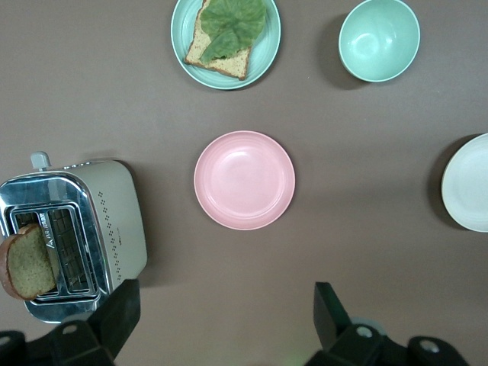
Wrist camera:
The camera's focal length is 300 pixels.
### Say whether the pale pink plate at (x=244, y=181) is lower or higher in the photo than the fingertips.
In the photo, the pale pink plate at (x=244, y=181) appears higher than the fingertips.

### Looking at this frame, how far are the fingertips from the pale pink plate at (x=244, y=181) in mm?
444 millimetres away.

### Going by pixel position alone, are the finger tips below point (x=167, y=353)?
No.

